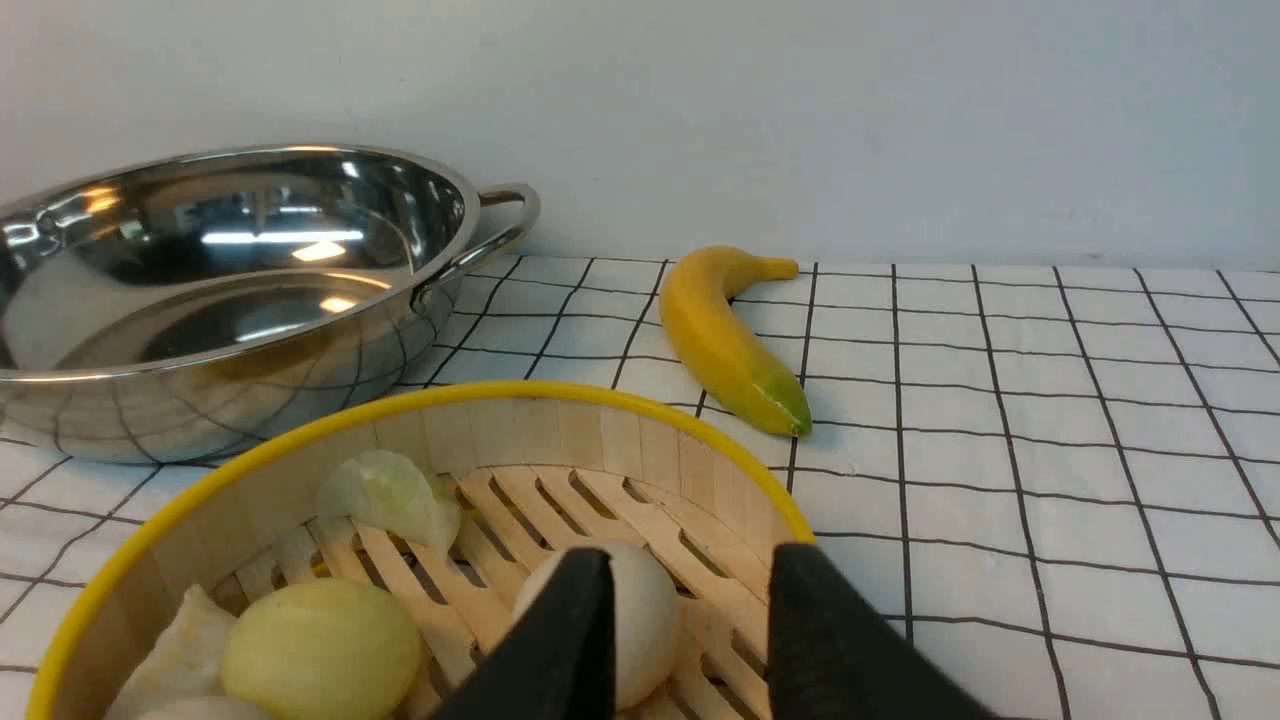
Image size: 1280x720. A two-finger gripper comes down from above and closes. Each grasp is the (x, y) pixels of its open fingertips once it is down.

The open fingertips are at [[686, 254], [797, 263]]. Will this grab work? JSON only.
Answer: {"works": false, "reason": "slips"}

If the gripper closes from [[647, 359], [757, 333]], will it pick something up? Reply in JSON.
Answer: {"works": true}

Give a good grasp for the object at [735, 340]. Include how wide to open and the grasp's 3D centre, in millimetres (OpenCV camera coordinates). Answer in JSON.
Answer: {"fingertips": [[626, 334], [760, 320]], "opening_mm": 76, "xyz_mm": [19, -28, 509]}

